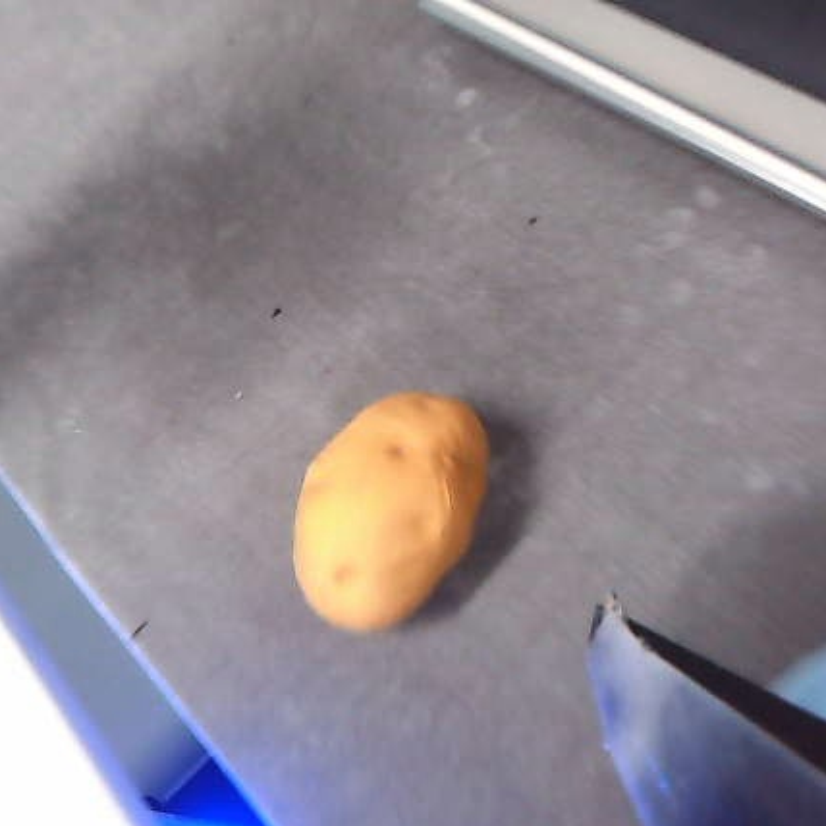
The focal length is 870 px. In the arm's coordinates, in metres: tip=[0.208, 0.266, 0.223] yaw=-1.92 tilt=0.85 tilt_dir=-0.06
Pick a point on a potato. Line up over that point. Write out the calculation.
Potato: at (392, 493)
Where the gripper would land: (467, 766)
Offset right in the image ≈ -0.011 m
Offset up in the image ≈ 0.084 m
Image right, in the arm's axes = (cos(yaw), sin(yaw)) = (cos(-1.92), sin(-1.92)) = (-0.342, -0.940)
Image up, in the arm's axes = (-sin(yaw), cos(yaw)) = (0.940, -0.342)
Move = offset right · image right + offset up · image up = -0.011 · (-0.342, -0.940) + 0.084 · (0.940, -0.342) = (0.083, -0.018) m
Target = tip + move = (0.208, 0.266) + (0.083, -0.018) = (0.291, 0.248) m
Distance to move = √(0.083² + (-0.018)²) = 0.085 m
Lined up already (within 0.02 m)? 0.085 ≥ 0.02, so no
